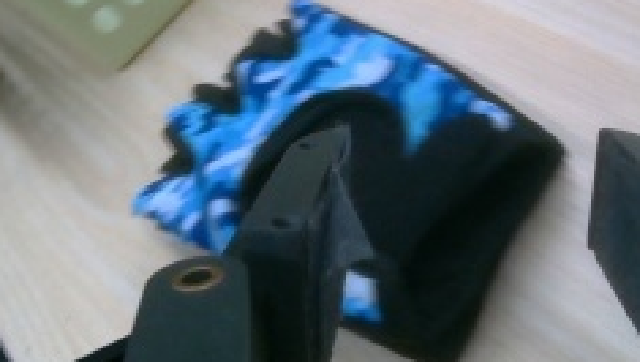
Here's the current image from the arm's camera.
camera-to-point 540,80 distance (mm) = 175
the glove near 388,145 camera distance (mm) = 161
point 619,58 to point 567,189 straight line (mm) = 47
